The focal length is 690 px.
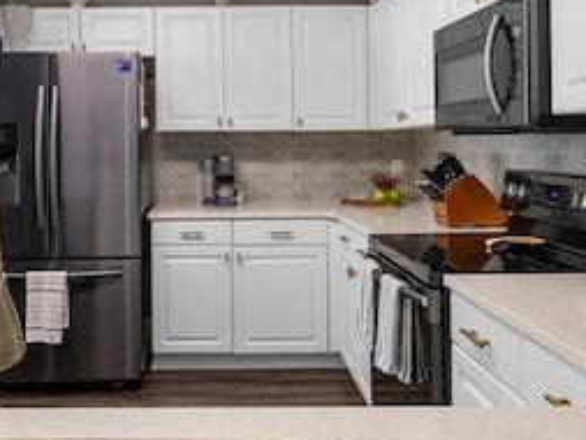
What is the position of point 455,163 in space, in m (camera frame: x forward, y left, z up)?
(3.21, -0.71, 0.27)

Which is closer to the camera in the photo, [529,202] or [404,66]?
[529,202]

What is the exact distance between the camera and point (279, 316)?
376 cm

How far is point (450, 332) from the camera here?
6.62 ft

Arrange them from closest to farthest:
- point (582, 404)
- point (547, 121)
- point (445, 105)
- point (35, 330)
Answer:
point (582, 404), point (547, 121), point (445, 105), point (35, 330)

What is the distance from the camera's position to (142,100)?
3525 mm

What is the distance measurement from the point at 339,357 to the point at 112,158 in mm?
1634

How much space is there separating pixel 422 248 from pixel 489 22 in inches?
30.6

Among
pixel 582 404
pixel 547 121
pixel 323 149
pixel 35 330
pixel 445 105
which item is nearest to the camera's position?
pixel 582 404

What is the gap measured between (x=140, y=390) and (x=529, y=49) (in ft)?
8.12

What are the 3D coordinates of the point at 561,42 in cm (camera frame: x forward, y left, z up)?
(189, -70, 48)

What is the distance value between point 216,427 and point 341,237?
2.77 m

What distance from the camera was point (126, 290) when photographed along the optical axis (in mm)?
3461

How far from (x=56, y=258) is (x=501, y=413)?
2811mm

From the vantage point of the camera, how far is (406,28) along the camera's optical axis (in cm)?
333

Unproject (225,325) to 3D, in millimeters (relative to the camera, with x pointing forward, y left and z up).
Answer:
(3746, 373, -543)

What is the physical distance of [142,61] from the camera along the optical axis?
3715 mm

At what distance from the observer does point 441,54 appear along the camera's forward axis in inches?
106

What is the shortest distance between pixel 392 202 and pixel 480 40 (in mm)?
1845

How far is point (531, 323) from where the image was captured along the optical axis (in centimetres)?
155

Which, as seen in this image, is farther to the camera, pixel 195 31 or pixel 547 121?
pixel 195 31

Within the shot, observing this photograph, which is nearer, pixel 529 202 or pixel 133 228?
pixel 529 202

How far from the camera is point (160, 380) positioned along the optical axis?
3.64 metres
